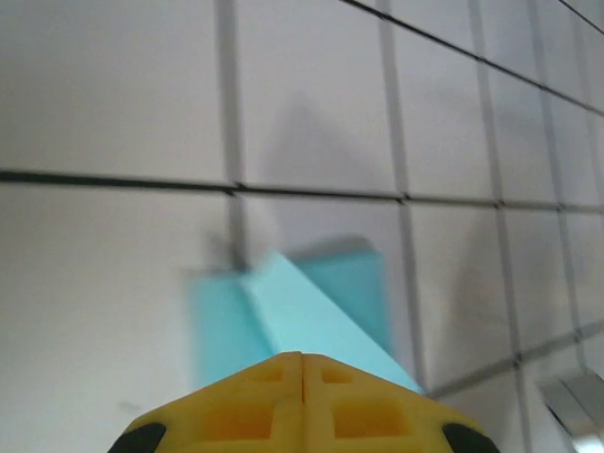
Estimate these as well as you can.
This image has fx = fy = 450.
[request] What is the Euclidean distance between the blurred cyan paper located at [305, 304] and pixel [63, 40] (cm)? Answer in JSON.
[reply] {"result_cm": 12.0}
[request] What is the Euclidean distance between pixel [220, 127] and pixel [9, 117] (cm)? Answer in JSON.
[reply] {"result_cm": 6.8}
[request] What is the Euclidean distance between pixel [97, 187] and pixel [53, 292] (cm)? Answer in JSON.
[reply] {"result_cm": 3.3}
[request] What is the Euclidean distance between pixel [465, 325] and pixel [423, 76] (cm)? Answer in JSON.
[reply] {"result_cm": 14.3}
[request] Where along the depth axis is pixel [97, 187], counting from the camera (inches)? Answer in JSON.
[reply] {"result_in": 5.3}
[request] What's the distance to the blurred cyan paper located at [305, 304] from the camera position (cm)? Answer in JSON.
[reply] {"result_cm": 17.0}
